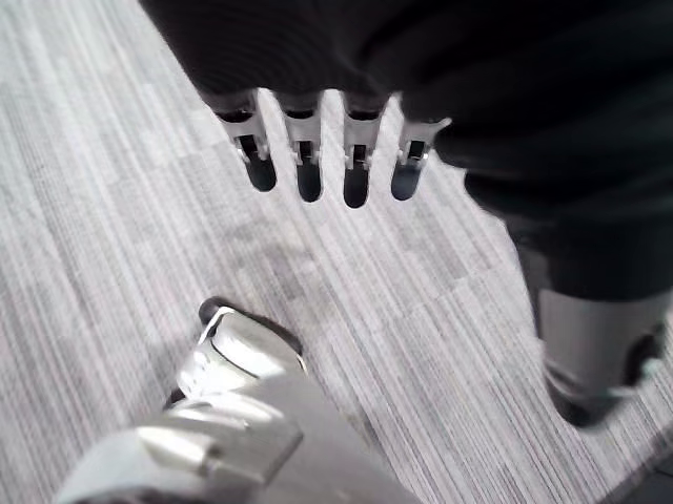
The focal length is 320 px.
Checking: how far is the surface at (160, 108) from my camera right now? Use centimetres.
61.9 cm

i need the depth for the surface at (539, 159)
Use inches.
2.6 in

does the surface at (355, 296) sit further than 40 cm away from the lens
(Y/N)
Y

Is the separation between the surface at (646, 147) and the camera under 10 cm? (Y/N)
Y

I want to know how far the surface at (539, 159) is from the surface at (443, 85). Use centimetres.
2.5 cm

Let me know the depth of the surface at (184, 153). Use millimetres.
605 mm

